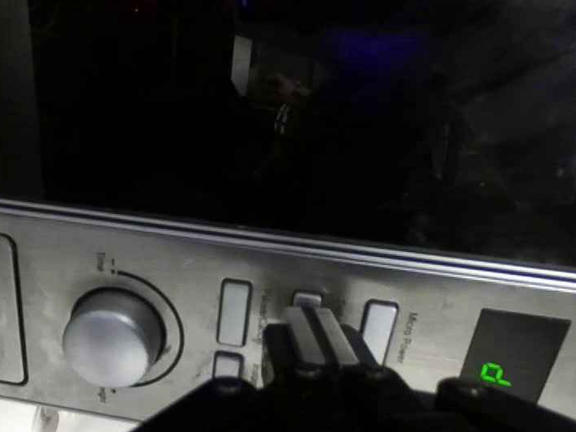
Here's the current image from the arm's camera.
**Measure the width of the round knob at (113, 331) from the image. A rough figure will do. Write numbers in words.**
Three centimetres.

